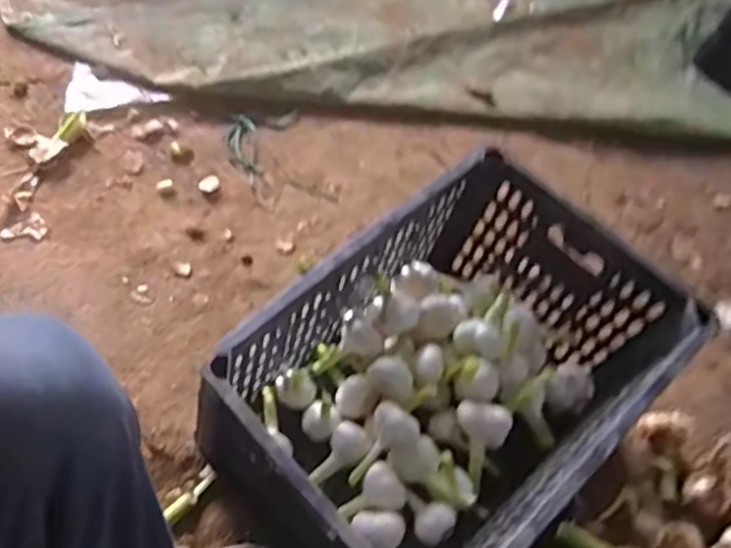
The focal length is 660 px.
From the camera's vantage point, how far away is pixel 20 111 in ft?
3.297

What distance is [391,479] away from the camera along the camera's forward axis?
28.26 inches

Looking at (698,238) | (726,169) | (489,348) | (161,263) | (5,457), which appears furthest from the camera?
(726,169)

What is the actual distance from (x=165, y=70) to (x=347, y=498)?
0.770m

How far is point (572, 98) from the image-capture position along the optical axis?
4.106 feet

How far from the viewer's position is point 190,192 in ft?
3.208

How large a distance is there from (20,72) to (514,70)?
85.4 cm

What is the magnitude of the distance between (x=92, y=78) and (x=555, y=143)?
778 mm

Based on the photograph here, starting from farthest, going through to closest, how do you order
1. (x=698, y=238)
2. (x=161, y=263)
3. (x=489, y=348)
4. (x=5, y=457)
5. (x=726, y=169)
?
(x=726, y=169)
(x=698, y=238)
(x=161, y=263)
(x=489, y=348)
(x=5, y=457)

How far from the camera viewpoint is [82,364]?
340 mm

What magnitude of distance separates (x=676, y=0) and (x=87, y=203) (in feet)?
4.038

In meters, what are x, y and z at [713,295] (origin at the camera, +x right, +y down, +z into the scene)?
(0.490, 0.035, 1.084)

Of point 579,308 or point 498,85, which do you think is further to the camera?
point 498,85

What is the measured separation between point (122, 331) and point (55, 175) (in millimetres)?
295

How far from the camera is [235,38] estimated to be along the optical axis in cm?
117.9

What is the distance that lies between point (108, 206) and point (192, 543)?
19.59 inches

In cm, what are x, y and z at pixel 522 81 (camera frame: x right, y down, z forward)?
(25.7, -33.1, 125.4)

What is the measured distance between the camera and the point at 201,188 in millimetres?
984

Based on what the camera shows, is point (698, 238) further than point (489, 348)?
Yes

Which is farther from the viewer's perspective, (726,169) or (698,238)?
(726,169)

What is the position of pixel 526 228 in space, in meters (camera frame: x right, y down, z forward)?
(0.176, -0.050, 0.823)

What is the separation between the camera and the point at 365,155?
3.581ft

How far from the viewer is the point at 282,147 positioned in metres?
1.055
